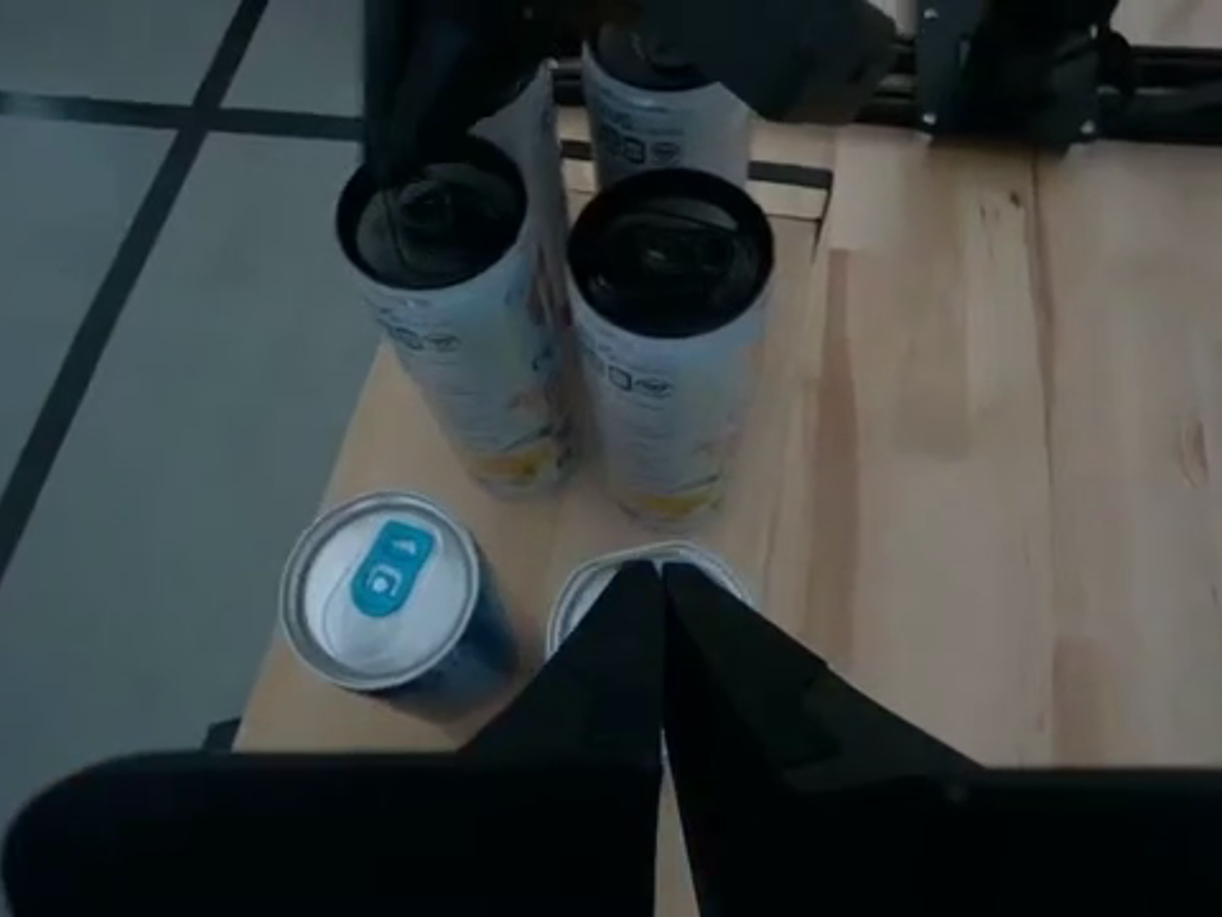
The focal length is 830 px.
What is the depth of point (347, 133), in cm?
177.7
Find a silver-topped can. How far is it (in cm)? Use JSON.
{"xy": [398, 627], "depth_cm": 20.5}
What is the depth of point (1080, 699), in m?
0.45
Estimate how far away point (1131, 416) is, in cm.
51.0
